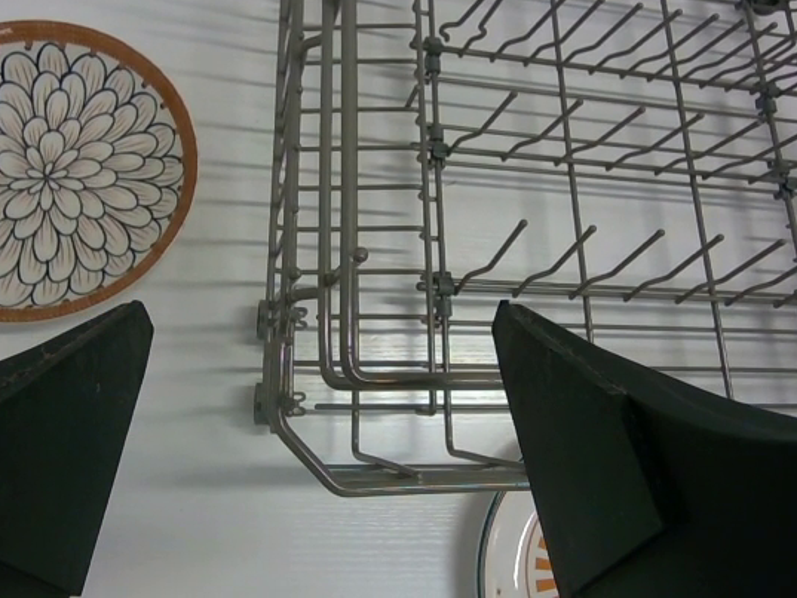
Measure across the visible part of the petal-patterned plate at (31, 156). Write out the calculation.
Actual size ≈ 20.5 cm
Opposite edges: (31, 21), (31, 319)
Apparent size = 319 - 21 = 298 px
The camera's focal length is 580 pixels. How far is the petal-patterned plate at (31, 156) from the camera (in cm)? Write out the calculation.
Distance from the camera = focal length × actual size / apparent size = 580 × 20.5 / 298 = 39.9 cm
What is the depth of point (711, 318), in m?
0.46
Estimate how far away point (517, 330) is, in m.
0.13
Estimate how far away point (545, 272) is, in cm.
42.9
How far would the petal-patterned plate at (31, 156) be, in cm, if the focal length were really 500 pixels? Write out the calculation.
Distance from the camera = focal length × actual size / apparent size = 500 × 20.5 / 298 = 34.4 cm
